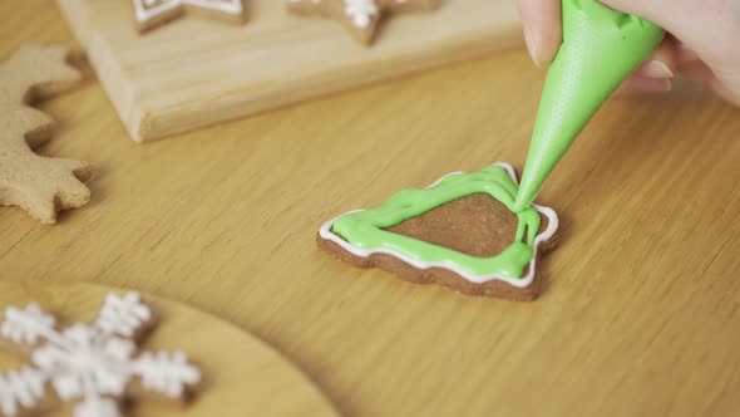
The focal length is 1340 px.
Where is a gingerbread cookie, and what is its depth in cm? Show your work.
Pixel: (450, 236)
Endpoints: (320, 234), (553, 236)
Apparent size = sqrt((553 - 320)**2 + (236 - 234)**2) = 233 px
Actual size ~ 8.0 cm
Depth = focal length * actual size / apparent size = 1340 * 8.0 / 233 = 46.0 cm
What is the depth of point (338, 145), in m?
0.508
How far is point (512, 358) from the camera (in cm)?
43.3
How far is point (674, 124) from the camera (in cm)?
51.3
